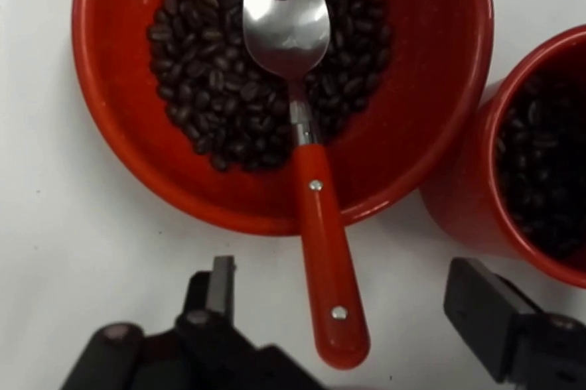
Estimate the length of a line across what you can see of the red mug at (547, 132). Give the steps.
Real span ≈ 7.7 cm
Edges: (547, 41), (547, 273)
Span in the image = 273 - 41 = 232 px
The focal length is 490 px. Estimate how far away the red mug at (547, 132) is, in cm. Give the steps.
Depth = focal length × real span / span in the image = 490 × 7.7 / 232 = 16.3 cm
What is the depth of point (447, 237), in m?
0.241
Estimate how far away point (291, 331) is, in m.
0.244
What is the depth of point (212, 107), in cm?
22.5
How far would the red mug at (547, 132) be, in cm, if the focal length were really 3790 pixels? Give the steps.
Depth = focal length × real span / span in the image = 3790 × 7.7 / 232 = 125.8 cm
